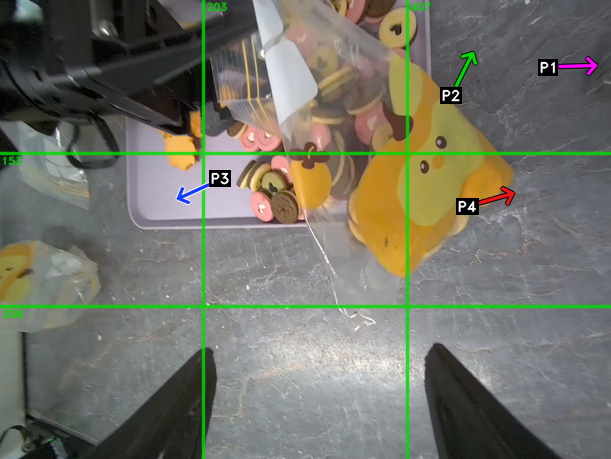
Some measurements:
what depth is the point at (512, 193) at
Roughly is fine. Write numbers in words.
nineteen centimetres

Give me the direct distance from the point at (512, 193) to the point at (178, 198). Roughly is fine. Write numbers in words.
thirty-five centimetres

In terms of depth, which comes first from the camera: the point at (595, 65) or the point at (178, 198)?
the point at (595, 65)

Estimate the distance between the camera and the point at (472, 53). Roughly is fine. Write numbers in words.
twenty centimetres

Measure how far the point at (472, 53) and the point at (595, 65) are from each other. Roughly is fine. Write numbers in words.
eight centimetres

